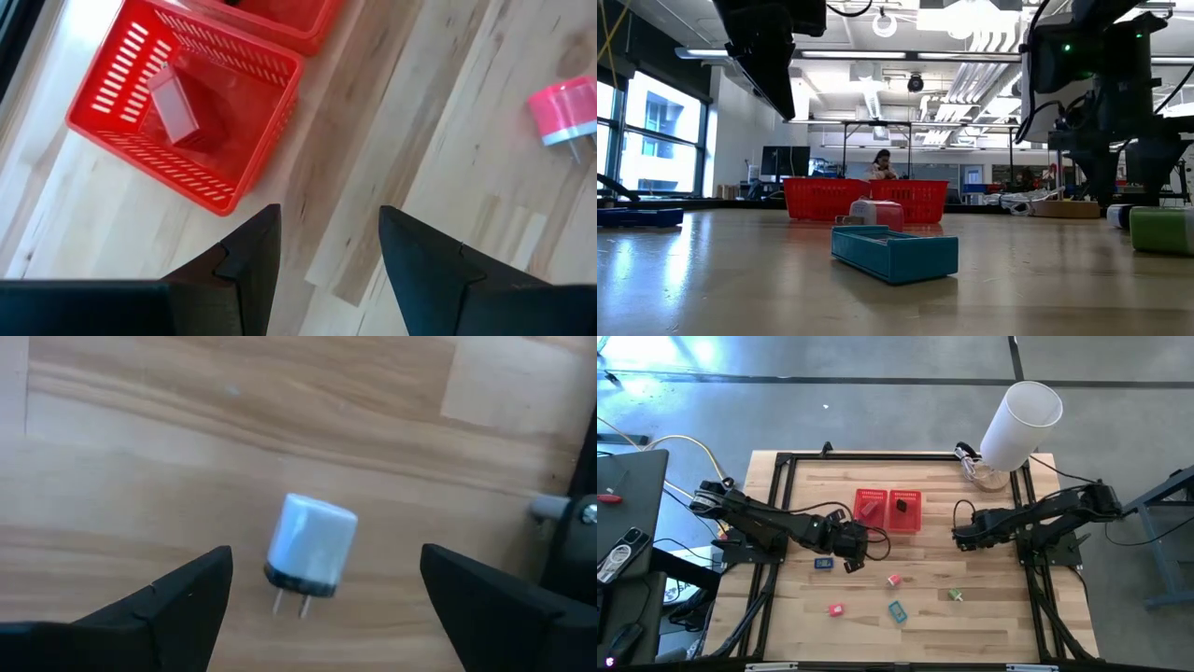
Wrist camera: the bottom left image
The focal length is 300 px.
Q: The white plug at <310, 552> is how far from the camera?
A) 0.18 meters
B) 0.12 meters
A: B)
